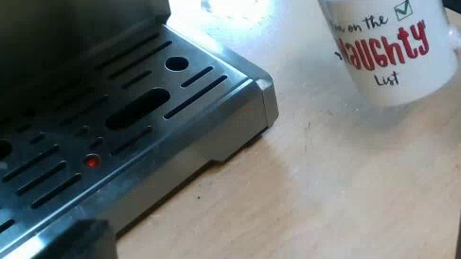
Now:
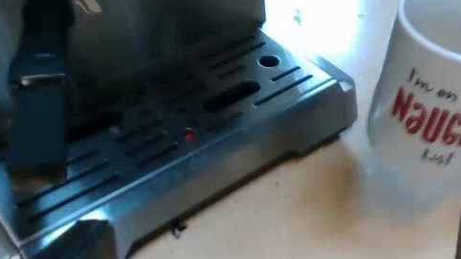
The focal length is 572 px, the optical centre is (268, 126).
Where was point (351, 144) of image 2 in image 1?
[276, 142]
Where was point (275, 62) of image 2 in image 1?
[185, 64]
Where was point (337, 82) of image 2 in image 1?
[253, 81]
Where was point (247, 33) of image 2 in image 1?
[150, 32]
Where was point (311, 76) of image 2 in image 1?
[225, 77]
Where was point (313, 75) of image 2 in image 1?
[227, 75]
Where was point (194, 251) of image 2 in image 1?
out of view
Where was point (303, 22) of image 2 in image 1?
[213, 8]
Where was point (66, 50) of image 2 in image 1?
out of view
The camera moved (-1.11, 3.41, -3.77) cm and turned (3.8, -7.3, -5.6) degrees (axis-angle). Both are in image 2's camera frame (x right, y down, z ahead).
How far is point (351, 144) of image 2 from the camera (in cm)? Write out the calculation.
In image 1: (276, 142)
Lens distortion: small
With the camera's turn undone = (276, 142) rotated by (-3.8, 7.3, 5.6) degrees = (346, 185)
Parallax in y = 185 − 144 = 41 px
Pixels from centre = 185 − 126 = 59 px
Depth = (focal length × move down − pixels from centre × move ahead) ÷ parallax = (572 × 3.41 − 59 × (-3.77)) ÷ 41 = (1950.52 − (-222.43)) ÷ 41 = 2172.95 ÷ 41 = 53.0 cm
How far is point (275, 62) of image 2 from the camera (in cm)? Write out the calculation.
In image 1: (185, 64)
Lens distortion: small
With the camera's turn undone = (185, 64) rotated by (-3.8, 7.3, 5.6) degrees = (263, 98)
Parallax in y = 98 − 62 = 36 px
Pixels from centre = 98 − 126 = -28 px
Depth = (focal length × move down − pixels from centre × move ahead) ÷ parallax = (572 × 3.41 − (-28) × (-3.77)) ÷ 36 = (1950.52 − 105.56) ÷ 36 = 1844.96 ÷ 36 = 51.2 cm
